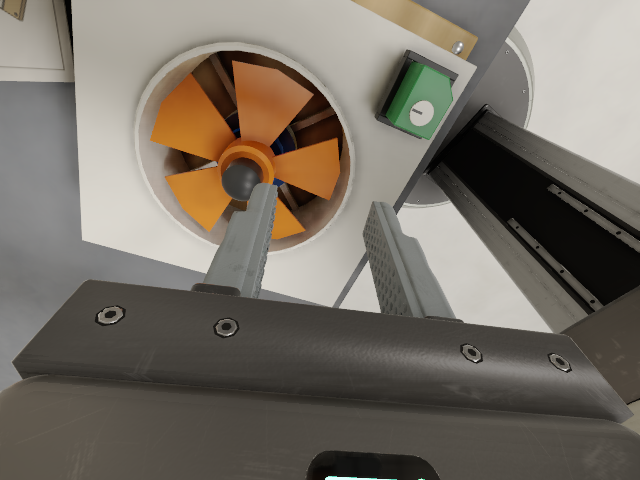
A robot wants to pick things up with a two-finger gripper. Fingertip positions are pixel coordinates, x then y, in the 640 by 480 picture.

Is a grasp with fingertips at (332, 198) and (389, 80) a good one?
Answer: No

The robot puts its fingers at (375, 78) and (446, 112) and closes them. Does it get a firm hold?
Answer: Yes

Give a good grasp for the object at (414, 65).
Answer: [[376, 157], [455, 18]]

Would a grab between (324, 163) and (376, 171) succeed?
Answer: Yes

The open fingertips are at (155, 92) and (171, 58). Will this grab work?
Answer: No

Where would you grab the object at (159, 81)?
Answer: [[122, 98], [165, 121]]

